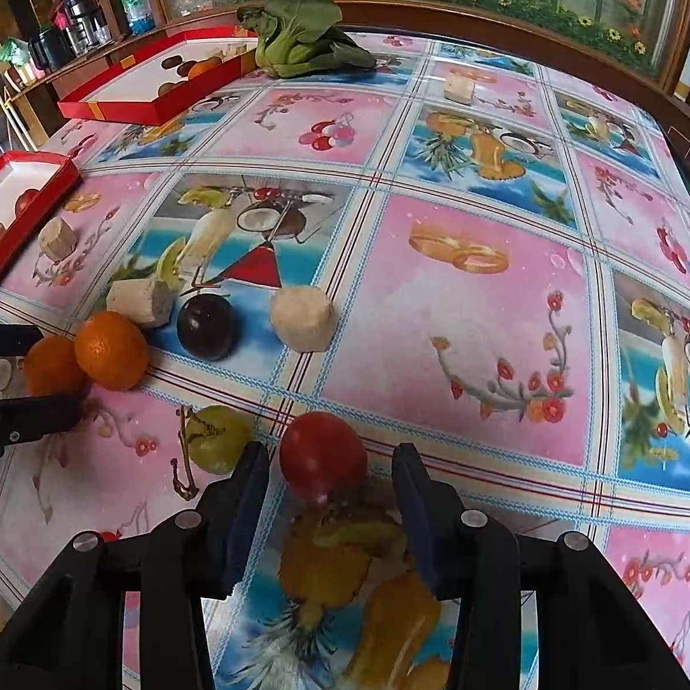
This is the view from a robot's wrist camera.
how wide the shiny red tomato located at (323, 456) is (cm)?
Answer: 2.6 centimetres.
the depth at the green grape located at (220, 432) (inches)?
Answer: 4.8 inches.
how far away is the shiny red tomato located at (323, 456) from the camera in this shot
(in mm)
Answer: 101 millimetres.
